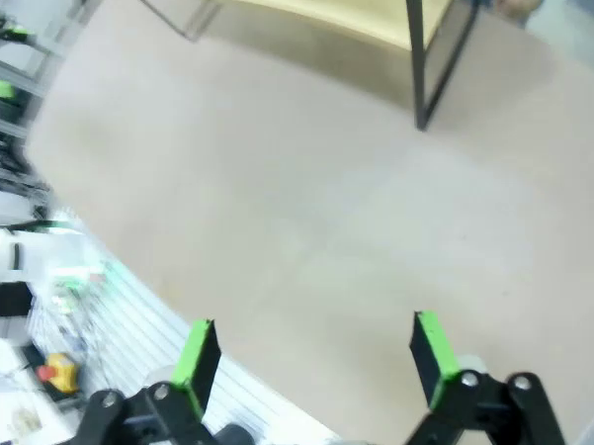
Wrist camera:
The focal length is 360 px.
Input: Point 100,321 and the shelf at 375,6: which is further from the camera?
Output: Point 100,321
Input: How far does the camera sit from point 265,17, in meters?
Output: Approx. 0.478 meters
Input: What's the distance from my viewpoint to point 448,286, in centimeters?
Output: Approx. 37.1 centimeters
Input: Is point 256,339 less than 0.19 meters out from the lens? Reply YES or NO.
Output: NO
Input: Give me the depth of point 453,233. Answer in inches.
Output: Approx. 14.8 inches
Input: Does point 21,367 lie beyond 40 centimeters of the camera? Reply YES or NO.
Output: YES
